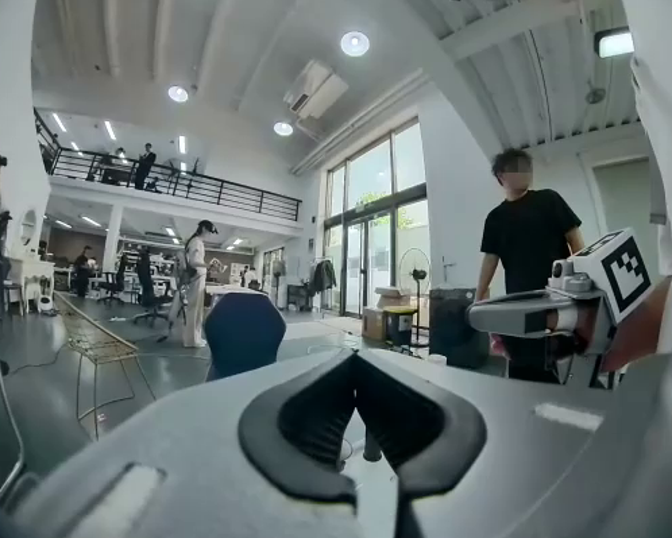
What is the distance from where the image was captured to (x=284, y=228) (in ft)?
20.551

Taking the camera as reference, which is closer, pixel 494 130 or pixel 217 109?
pixel 494 130

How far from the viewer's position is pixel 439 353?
210.1cm

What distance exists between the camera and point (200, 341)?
230.0 centimetres

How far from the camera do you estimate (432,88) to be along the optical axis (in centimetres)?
282.6

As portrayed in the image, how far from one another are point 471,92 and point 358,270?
161.35 inches

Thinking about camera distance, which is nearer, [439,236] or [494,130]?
[494,130]

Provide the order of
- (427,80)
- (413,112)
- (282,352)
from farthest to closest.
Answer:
(413,112), (427,80), (282,352)

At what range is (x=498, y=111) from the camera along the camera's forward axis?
1324 millimetres

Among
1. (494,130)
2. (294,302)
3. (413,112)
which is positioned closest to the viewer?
(494,130)

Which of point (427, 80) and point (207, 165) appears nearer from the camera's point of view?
point (427, 80)

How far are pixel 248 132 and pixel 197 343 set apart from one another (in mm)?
6358

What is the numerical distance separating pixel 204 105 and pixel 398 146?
5942 mm

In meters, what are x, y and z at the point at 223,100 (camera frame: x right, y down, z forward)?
(-3.484, -4.934, 4.484)

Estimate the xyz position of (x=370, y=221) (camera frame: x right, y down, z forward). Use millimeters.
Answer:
(805, -1109, 4616)

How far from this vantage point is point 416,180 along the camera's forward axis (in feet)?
11.903

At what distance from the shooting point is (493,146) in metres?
1.574

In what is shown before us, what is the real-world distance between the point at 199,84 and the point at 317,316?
7169mm

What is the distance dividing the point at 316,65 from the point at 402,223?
12.470ft

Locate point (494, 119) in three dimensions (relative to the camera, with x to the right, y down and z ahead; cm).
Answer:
(167.8, -157.1, 144.7)

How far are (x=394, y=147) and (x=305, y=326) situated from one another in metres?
4.359

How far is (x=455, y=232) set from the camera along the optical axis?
2.682 meters

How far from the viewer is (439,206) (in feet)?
9.505
